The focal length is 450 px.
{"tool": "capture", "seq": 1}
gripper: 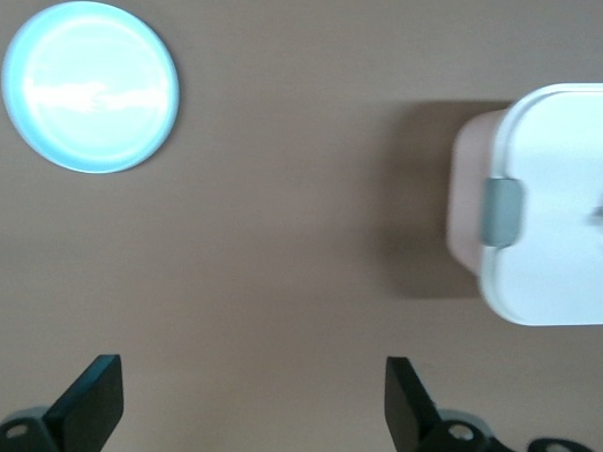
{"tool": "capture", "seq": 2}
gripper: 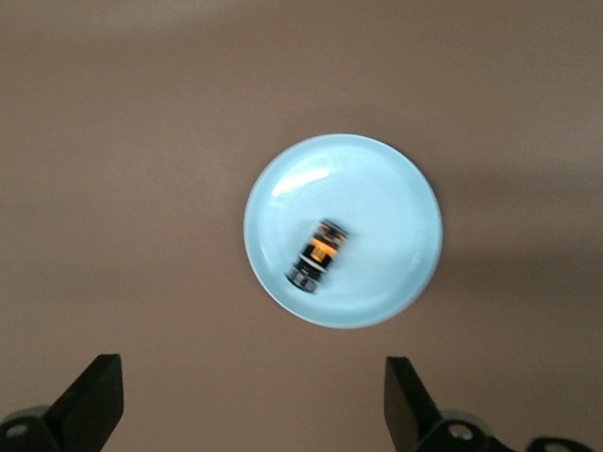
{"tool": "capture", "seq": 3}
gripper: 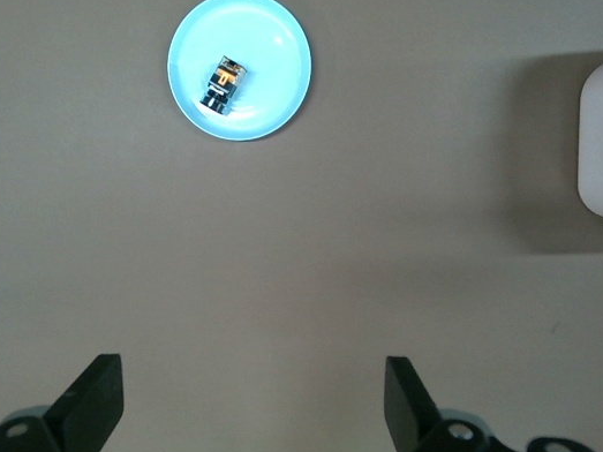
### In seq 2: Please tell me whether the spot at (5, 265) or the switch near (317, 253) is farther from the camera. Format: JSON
{"value": "spot at (5, 265)"}

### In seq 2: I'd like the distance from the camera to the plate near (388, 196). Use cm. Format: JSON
{"value_cm": 43.1}

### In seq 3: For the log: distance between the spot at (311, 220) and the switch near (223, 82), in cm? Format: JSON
{"value_cm": 21.3}

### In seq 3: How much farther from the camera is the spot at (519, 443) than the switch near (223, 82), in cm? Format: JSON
{"value_cm": 11.0}

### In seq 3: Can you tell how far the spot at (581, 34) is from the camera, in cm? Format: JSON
{"value_cm": 56.3}

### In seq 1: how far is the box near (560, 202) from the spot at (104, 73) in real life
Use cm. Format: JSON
{"value_cm": 49.3}

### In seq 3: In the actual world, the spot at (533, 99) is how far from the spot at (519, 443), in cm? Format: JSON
{"value_cm": 47.7}

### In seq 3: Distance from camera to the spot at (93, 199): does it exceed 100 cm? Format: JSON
{"value": false}

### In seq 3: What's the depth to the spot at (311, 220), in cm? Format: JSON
{"value_cm": 60.9}

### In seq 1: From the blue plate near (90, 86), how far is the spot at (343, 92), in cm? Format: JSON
{"value_cm": 29.1}

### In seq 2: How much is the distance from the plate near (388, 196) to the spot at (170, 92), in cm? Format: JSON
{"value_cm": 24.7}

